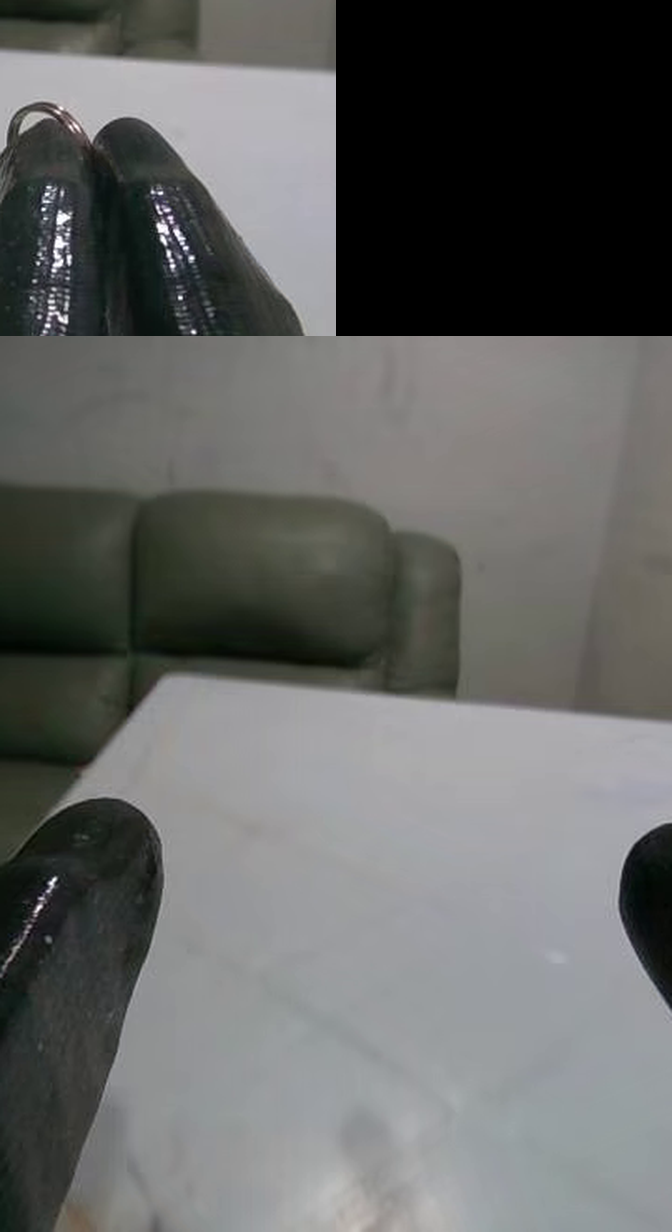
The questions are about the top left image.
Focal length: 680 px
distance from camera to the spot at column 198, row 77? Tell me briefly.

Roughly 0.867 meters.

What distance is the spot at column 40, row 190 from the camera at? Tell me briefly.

Roughly 0.071 meters from the viewpoint.

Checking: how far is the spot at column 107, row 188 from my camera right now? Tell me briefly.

That's 0.081 meters.

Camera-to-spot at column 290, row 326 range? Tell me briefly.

0.069 meters, roughly.

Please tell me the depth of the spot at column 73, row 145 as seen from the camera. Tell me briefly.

Maybe 0.088 meters.

